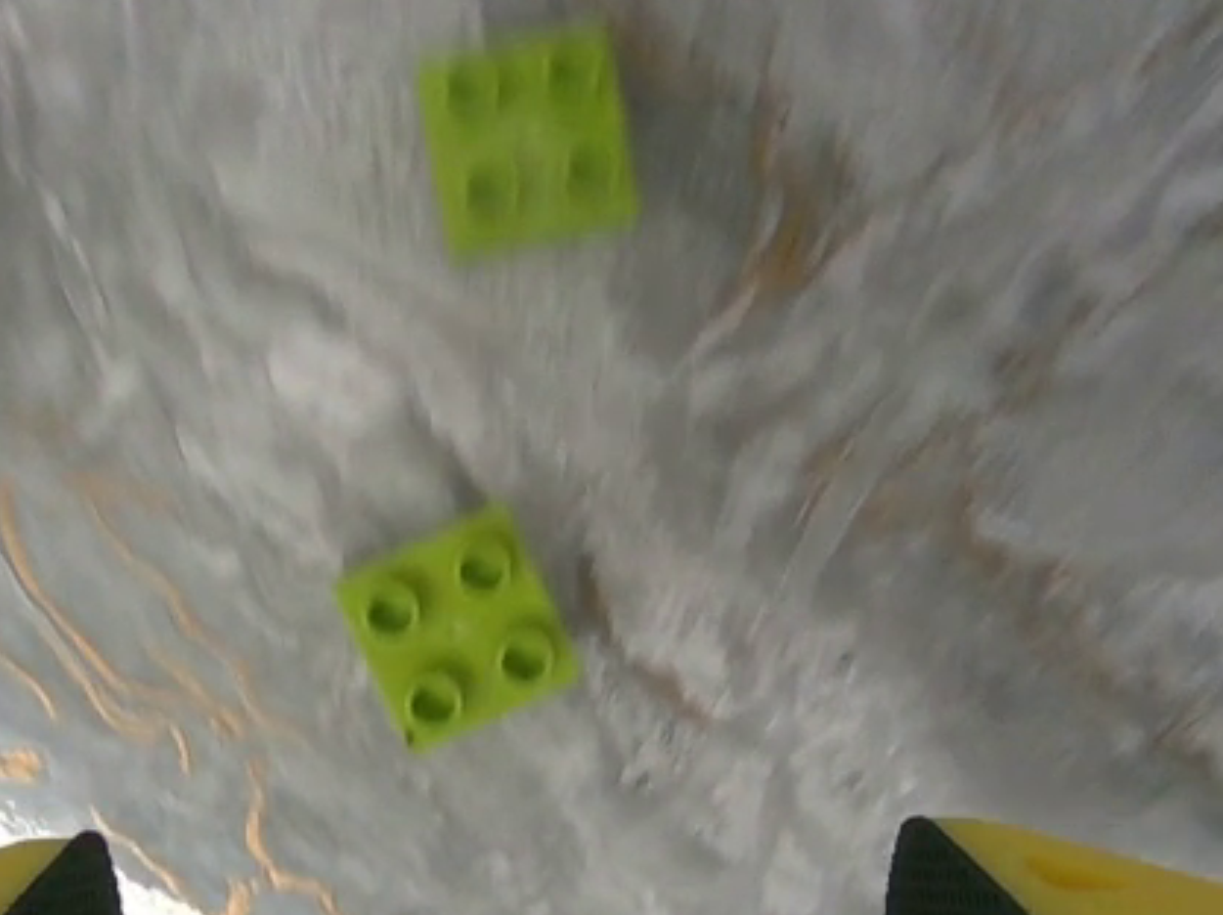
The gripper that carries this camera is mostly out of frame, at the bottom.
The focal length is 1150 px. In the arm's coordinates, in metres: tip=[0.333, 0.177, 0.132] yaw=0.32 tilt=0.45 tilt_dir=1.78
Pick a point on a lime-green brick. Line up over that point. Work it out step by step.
Lime-green brick: at (456, 623)
Going straight down, the gripper lands at: (468, 673)
Gap right in the picture ≈ -0.003 m
Gap up in the picture ≈ 0.008 m
Picture right, in the arm's axes = (cos(yaw), sin(yaw)) = (cos(0.32), sin(0.32)) = (0.949, 0.315)
Picture up, in the arm's axes = (-sin(yaw), cos(yaw)) = (-0.315, 0.949)
Move = gap right * picture right + gap up * picture up = -0.003 * (0.949, 0.315) + 0.008 * (-0.315, 0.949) = (-0.005, 0.007) m
Target = tip + move = (0.333, 0.177) + (-0.005, 0.007) = (0.328, 0.184) m
Distance to move = sqrt((-0.005)^2 + 0.007^2) = 0.009 m
Lined up before moving (within 0.02 m)? 0.009 < 0.02, so yes
